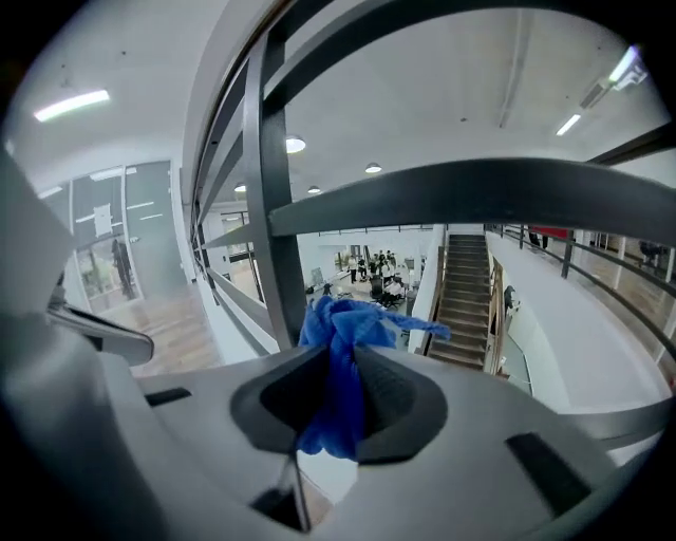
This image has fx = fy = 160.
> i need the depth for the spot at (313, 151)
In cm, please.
479.7 centimeters
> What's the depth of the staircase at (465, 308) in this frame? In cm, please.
318.2 centimeters
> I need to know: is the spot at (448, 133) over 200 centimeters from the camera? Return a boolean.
true
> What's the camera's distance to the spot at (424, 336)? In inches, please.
107.1 inches
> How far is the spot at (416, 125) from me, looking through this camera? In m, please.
3.691 meters
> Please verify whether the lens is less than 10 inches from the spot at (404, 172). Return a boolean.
true
